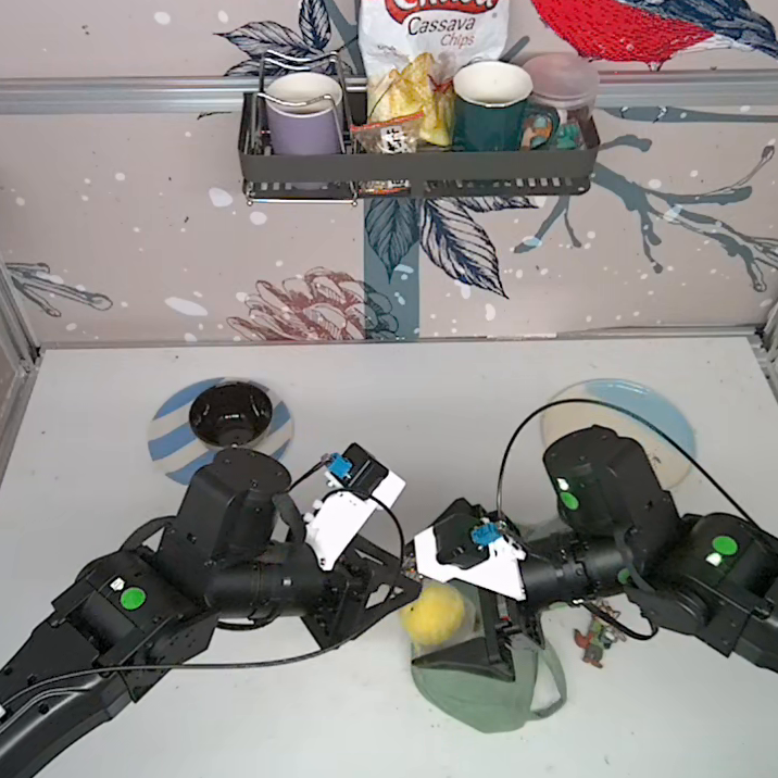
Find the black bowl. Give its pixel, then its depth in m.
(221, 405), 1.076 m
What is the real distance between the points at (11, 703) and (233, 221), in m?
0.809
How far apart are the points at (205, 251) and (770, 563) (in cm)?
86.8
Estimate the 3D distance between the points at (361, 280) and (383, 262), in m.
0.045
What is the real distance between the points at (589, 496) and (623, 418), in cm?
61.6
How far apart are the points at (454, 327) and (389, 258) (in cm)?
16.4
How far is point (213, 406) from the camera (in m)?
1.074
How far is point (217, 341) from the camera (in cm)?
126.9
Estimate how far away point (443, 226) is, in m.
1.160
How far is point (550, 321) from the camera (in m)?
1.266
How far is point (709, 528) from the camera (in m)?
0.558
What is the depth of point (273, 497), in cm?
53.3
